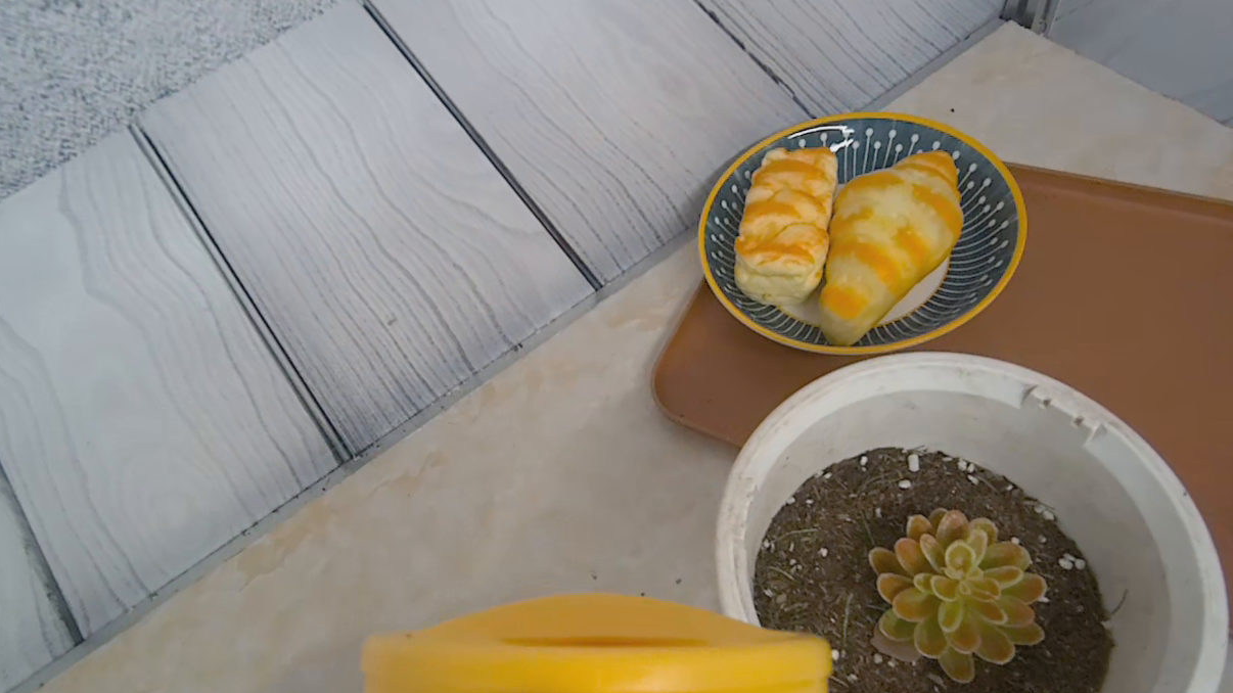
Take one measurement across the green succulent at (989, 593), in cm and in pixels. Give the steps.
True size ≈ 5.9 cm
Edges: (888, 601), (1045, 589)
Size in the image = √((1045 - 888)² + (601 - 589)²) = 157 px
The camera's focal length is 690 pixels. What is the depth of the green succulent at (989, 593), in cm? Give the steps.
Distance from the camera = focal length · true size / size in the image = 690 · 5.9 / 157 = 25.9 cm
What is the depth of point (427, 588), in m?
0.447
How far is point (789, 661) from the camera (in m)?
0.092
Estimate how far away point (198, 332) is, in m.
0.412
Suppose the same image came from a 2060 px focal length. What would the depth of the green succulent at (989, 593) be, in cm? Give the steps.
Distance from the camera = focal length · true size / size in the image = 2060 · 5.9 / 157 = 77.4 cm
